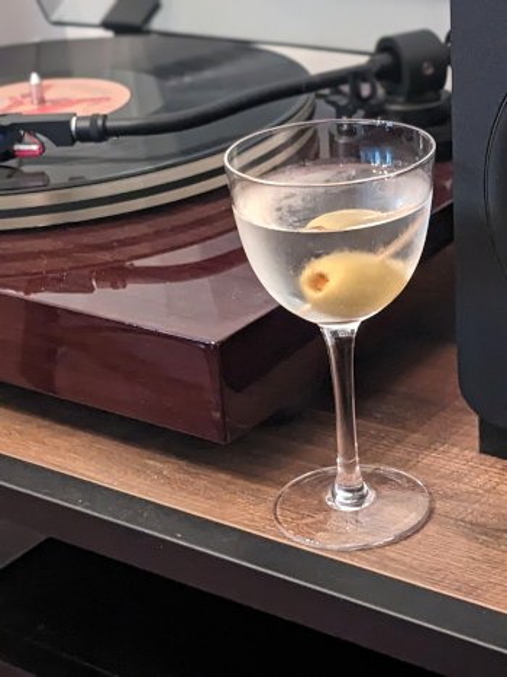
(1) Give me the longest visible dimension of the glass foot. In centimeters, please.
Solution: 5.9 cm
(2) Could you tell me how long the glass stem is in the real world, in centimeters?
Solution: 7.1 cm
